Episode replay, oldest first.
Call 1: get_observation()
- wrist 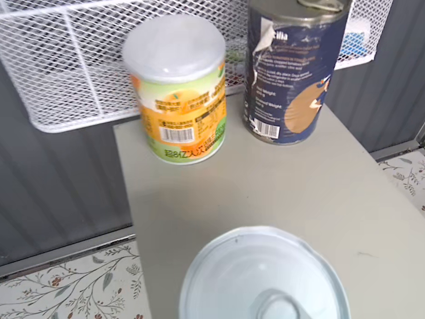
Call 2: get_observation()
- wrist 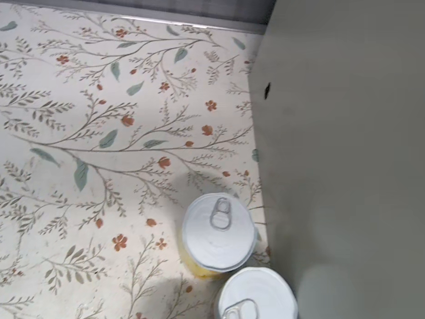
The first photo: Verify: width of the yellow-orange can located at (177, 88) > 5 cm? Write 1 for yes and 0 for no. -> 1
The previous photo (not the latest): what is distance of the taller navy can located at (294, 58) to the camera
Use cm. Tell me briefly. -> Estimated at 22.1 cm.
